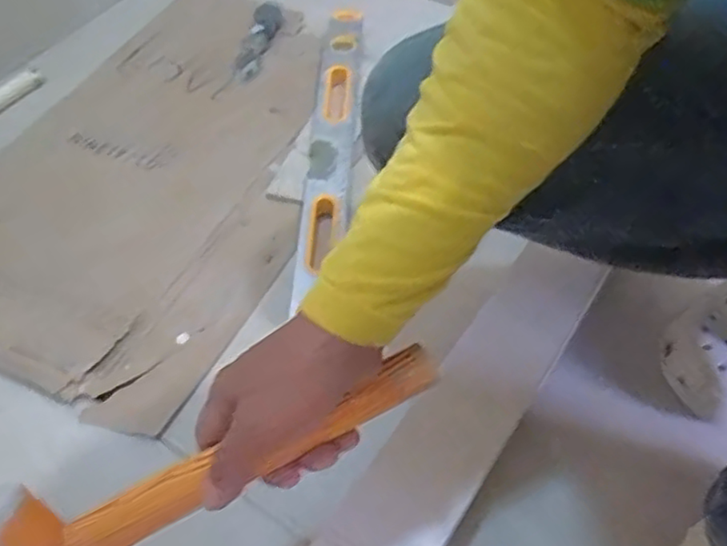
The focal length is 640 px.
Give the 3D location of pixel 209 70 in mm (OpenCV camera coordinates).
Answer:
(-231, -303, 986)

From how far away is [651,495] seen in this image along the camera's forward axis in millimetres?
539

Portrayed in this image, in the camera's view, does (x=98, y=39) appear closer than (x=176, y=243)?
No

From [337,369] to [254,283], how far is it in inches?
15.21

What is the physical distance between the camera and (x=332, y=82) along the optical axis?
885mm

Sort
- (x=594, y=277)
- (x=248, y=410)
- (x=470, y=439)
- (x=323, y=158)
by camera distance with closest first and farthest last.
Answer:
(x=248, y=410)
(x=470, y=439)
(x=594, y=277)
(x=323, y=158)

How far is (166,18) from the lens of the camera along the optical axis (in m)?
1.064

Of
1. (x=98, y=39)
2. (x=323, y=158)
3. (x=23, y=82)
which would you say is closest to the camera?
(x=323, y=158)

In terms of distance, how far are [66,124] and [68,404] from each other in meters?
0.434

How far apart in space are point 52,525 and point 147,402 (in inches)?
11.43

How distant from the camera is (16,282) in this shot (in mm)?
718

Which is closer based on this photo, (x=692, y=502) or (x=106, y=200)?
(x=692, y=502)

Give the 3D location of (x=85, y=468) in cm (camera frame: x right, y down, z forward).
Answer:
(-26.7, 18.8, 61.0)

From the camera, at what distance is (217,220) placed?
0.779 metres

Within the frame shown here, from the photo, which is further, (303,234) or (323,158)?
(323,158)

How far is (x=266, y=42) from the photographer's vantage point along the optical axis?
97.9 cm

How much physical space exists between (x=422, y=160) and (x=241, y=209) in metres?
0.492

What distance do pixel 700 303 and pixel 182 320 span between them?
51.9 centimetres

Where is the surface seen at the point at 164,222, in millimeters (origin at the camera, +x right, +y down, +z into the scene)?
(-237, -59, 772)

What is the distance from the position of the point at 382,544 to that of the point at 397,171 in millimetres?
283

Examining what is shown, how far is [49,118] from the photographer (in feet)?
2.958

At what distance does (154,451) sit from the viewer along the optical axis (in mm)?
626

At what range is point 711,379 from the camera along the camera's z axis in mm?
553
